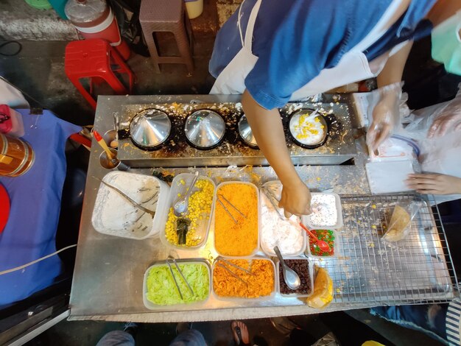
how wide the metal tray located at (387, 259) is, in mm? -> roughly 443 millimeters
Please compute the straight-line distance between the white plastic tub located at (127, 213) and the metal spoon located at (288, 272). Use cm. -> roughly 63.9 centimeters
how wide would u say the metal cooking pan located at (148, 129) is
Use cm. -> roughly 16.2 centimeters
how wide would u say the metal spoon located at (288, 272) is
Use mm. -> roughly 40 millimeters
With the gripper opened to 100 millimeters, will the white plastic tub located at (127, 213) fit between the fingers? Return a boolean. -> false
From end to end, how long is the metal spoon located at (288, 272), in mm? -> roughly 171 millimeters
